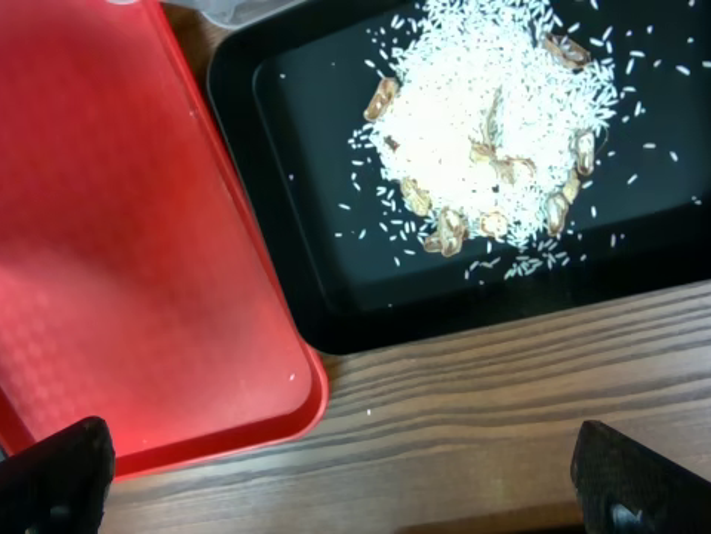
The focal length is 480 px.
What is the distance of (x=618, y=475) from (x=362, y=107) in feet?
0.771

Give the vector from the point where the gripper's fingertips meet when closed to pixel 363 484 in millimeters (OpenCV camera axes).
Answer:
(9, 129, 267)

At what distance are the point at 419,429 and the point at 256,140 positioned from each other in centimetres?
22.3

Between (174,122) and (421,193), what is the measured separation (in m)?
0.160

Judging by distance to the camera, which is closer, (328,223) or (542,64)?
(542,64)

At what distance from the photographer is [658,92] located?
9.84 inches

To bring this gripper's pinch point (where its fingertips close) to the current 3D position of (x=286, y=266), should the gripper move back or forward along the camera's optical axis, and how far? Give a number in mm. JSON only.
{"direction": "forward", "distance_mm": 201}

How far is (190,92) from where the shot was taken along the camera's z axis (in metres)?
0.288

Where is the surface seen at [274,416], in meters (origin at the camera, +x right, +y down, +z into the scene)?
(-0.060, 0.110, 0.355)

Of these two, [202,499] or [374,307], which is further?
[202,499]

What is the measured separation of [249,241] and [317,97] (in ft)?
0.332

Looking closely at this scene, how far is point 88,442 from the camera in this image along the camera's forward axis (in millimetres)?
85

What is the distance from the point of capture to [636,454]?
0.078 metres

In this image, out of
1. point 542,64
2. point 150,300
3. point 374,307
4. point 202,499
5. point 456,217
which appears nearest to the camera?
point 542,64

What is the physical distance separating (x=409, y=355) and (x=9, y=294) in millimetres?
308

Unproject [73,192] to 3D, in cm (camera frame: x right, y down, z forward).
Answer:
(-19.5, -5.2, 32.4)

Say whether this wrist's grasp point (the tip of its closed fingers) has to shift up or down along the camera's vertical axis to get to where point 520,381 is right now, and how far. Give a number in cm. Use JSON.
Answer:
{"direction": "down", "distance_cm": 4.0}

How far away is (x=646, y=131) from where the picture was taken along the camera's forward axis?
0.256 m

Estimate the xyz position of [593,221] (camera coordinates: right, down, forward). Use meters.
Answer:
(0.135, -0.026, 0.275)

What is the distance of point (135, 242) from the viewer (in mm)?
328

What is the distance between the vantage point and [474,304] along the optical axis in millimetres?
296

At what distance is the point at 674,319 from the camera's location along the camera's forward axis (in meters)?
0.286

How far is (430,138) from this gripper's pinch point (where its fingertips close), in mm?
213

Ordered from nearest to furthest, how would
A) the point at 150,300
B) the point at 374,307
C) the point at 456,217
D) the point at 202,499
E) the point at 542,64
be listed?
the point at 542,64 → the point at 456,217 → the point at 374,307 → the point at 150,300 → the point at 202,499

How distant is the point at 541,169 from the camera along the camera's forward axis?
270 millimetres

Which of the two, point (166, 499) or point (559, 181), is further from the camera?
point (166, 499)

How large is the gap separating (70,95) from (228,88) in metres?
0.122
